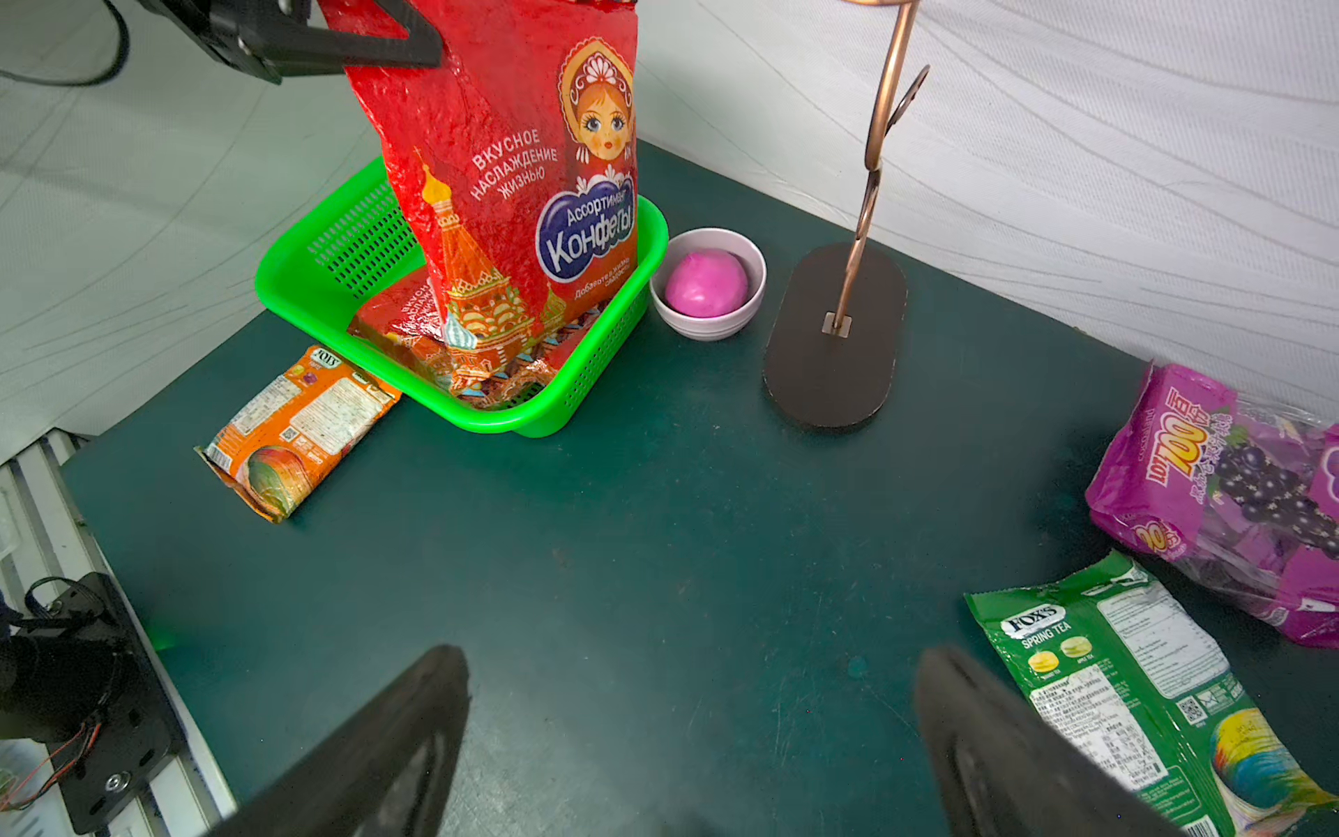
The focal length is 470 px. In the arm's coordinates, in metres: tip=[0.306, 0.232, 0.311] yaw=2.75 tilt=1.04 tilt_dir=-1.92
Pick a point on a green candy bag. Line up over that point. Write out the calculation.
Green candy bag: at (1129, 697)
Spot straight below the gripper: (711, 719)
Offset right in the picture ≈ 0.274 m
Offset up in the picture ≈ 0.013 m
Picture right, in the arm's axes = (cos(yaw), sin(yaw)) = (cos(2.75), sin(2.75)) = (-0.924, 0.382)
Picture up, in the arm's axes = (-sin(yaw), cos(yaw)) = (-0.382, -0.924)
Move = offset right × picture right + offset up × picture up = 0.274 × (-0.924, 0.382) + 0.013 × (-0.382, -0.924) = (-0.258, 0.093) m
New position = tip + move = (0.306, 0.232) + (-0.258, 0.093) = (0.048, 0.325) m
Length of the move = √((-0.258)² + 0.093²) = 0.274 m
Already lined up (within 0.02 m)? 0.274 ≥ 0.02, so no
